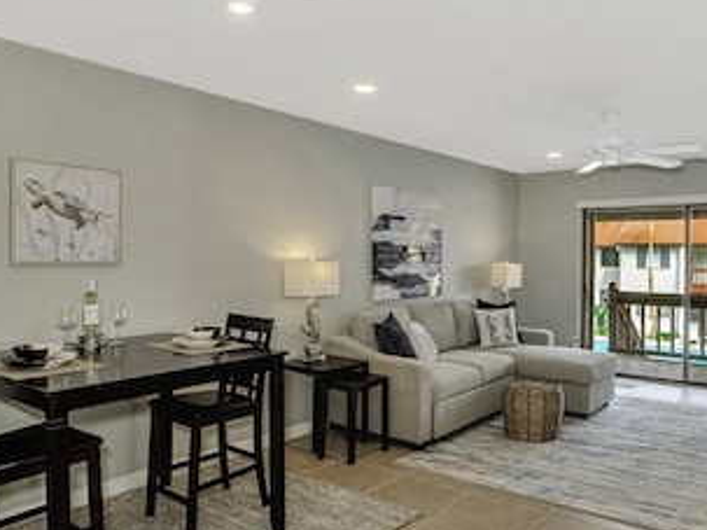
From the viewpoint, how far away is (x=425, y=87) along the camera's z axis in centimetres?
388

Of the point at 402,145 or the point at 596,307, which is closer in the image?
the point at 402,145

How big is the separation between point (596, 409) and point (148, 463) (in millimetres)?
3756

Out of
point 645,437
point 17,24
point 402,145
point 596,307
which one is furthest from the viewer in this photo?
point 596,307

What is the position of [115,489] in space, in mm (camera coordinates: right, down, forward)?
(-1380, 1340, 3842)

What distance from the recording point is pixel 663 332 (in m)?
6.96

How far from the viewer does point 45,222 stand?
11.6 ft

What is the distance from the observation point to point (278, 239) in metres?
4.76

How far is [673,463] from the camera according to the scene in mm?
3951

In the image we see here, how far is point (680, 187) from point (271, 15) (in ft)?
17.5

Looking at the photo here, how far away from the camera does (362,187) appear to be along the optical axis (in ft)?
17.8

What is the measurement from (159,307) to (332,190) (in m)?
1.79

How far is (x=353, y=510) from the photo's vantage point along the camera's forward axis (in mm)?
3473

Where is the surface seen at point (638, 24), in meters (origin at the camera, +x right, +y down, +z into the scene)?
(1.37, -1.15, 2.63)

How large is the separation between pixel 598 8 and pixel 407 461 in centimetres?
319

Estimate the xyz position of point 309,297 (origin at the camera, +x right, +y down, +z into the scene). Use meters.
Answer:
(-0.31, 0.26, 4.94)

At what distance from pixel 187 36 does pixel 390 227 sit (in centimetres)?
293

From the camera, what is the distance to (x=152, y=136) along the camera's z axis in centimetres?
398

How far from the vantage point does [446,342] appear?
5909 millimetres

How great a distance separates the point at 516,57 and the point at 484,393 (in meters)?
2.96

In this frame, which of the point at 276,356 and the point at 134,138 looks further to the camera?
the point at 134,138

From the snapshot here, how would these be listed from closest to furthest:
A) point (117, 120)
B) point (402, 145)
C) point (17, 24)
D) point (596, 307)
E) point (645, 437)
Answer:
point (17, 24)
point (117, 120)
point (645, 437)
point (402, 145)
point (596, 307)

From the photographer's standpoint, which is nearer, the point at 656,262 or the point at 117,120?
the point at 117,120
